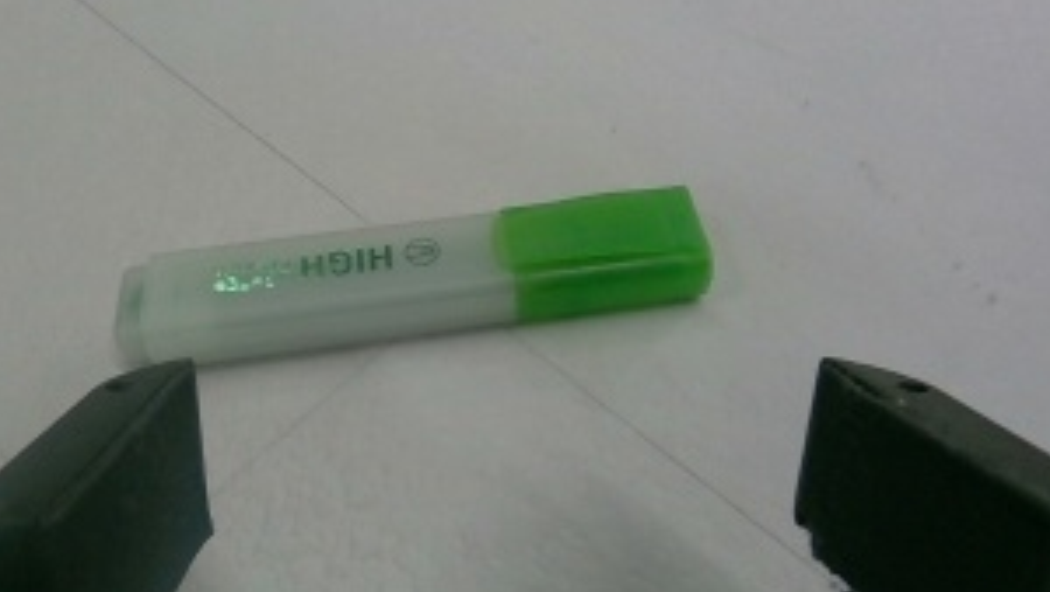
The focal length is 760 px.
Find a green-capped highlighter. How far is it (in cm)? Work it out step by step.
Location: (411, 271)
Endpoints: (117, 320), (704, 240)
Apparent size = sqrt((704 - 117)**2 + (320 - 240)**2) = 592 px
Actual size ~ 12.0 cm
Depth = focal length * actual size / apparent size = 760 * 12.0 / 592 = 15.4 cm
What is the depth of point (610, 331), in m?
0.16
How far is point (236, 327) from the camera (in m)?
0.15
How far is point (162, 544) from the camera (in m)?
0.08
